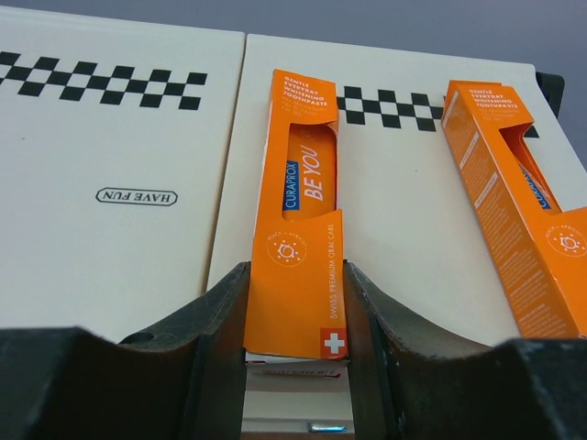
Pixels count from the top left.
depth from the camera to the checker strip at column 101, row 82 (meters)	0.229
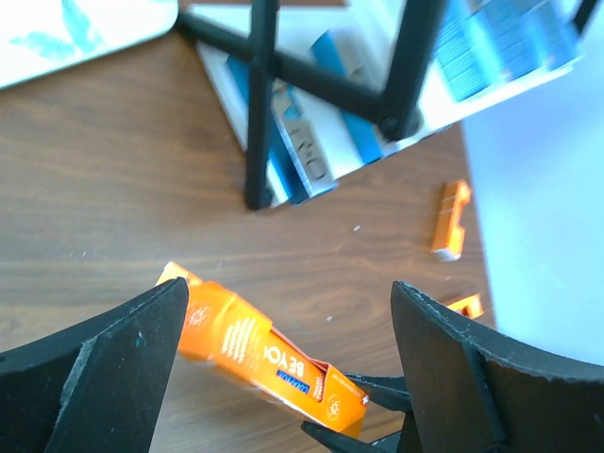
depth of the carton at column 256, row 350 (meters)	0.214
